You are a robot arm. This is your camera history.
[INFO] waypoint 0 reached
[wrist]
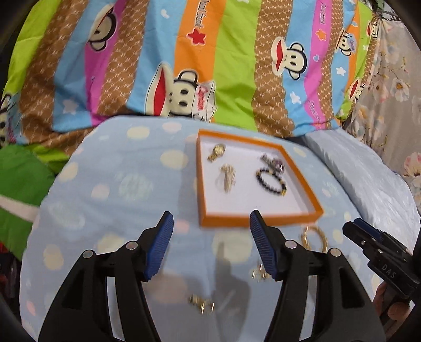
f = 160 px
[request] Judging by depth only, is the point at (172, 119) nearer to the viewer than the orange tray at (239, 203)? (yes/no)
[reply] No
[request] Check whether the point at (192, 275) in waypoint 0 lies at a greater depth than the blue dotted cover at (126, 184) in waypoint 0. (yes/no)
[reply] No
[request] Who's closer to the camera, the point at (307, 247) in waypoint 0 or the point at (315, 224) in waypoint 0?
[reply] The point at (307, 247) in waypoint 0
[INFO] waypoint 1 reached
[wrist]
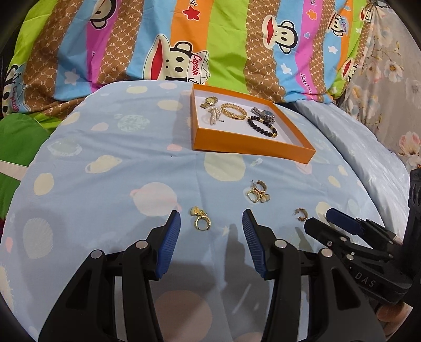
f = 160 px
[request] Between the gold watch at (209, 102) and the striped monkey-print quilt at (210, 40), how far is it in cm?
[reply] 31.8cm
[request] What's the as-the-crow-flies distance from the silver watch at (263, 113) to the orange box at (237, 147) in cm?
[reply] 17.6cm
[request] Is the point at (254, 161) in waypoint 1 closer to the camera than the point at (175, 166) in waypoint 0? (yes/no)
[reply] Yes
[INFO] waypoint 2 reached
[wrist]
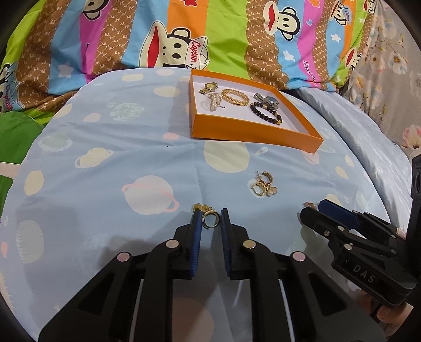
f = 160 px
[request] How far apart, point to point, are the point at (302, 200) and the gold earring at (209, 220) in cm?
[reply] 11.3cm
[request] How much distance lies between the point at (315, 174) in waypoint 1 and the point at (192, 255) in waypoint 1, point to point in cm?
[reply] 24.4cm
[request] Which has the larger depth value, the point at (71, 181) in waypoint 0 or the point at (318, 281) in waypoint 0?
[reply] The point at (71, 181) in waypoint 0
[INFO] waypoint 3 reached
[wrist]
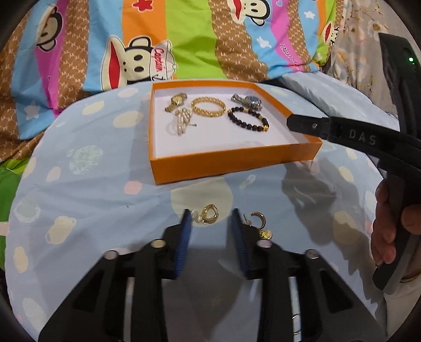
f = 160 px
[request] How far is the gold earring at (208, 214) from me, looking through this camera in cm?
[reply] 13.5cm
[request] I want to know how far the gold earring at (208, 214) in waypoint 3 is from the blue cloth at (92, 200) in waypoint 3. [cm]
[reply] 11.4cm
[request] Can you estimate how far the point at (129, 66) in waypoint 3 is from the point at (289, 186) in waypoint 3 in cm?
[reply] 43.6cm
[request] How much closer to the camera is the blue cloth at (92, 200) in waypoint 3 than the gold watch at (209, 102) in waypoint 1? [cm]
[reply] 19.4cm
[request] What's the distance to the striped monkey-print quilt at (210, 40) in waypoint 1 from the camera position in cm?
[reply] 42.1cm
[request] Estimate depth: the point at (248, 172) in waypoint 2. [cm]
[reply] 17.4cm
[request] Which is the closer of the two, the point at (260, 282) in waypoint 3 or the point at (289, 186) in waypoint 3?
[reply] The point at (260, 282) in waypoint 3
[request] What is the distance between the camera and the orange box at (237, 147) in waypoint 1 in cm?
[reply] 21.3cm
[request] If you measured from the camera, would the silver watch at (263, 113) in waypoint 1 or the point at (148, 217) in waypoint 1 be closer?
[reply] The point at (148, 217) in waypoint 1
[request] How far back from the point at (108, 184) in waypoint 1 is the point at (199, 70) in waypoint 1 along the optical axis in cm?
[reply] 31.4cm
